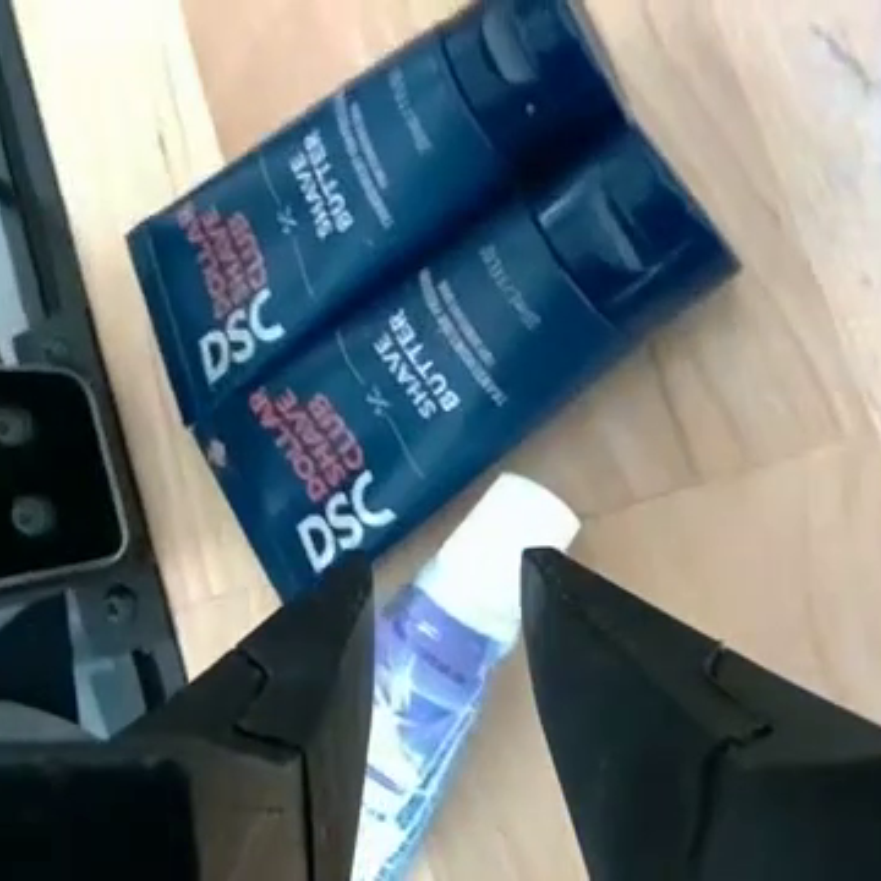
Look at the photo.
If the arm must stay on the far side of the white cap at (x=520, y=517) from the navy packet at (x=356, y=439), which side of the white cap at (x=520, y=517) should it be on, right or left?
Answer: right
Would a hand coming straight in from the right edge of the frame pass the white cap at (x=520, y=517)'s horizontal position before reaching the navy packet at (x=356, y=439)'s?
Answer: yes
